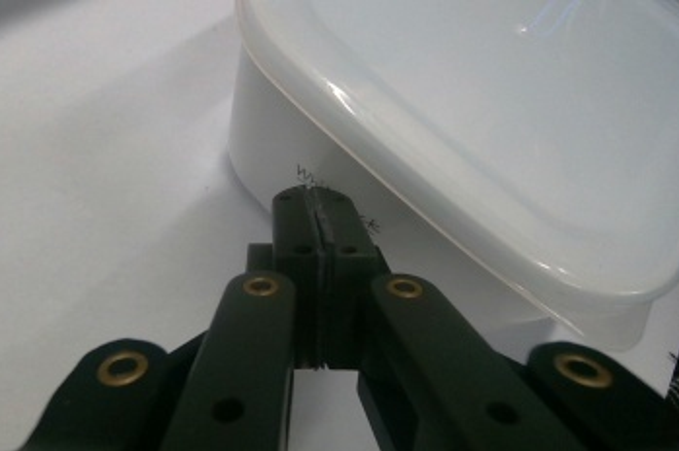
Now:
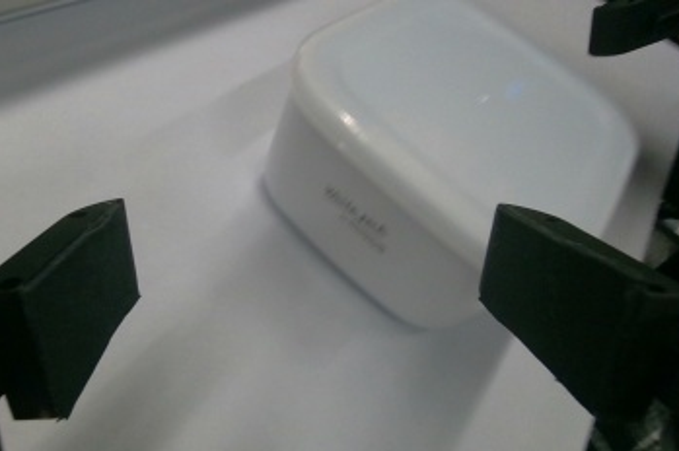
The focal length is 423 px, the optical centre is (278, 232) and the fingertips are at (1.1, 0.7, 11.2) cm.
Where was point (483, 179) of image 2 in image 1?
[520, 145]
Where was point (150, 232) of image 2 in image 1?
[93, 223]
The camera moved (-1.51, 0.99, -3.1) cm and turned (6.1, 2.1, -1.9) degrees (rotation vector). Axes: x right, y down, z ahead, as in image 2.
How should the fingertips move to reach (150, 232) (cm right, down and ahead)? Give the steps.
Same point in image 1: (93, 223)
Lens distortion: small
With the camera's turn undone = (93, 223) rotated by (-6.1, -2.1, 1.9) degrees = (73, 262)
Disparity in x = 73 - 150 = -77 px
Pixels from centre = 73 - 278 = -205 px
Depth = (focal length * move right - pixels from centre * move ahead) / disparity = (423 * (-1.51) - (-205) * (-3.1)) / (-77) = (-638.73 - 635.5) / (-77) = -1274.23 / (-77) = 16.5 cm
Right of the camera = (x - centre x) * depth / focal length = (150 - 278) * 16.5 / 423 = -5.0 cm
Down from the camera = (y - centre y) * depth / focal length = (232 - 232) * 16.5 / 423 = 0.0 cm
From the fingertips = (right, down, depth) - fingertips = (-5.0, 0.0, 16.5) - (1.1, 0.7, 11.2) = (-6.1, -0.7, 5.3) cm
Would the fingertips close on that exact spot? no
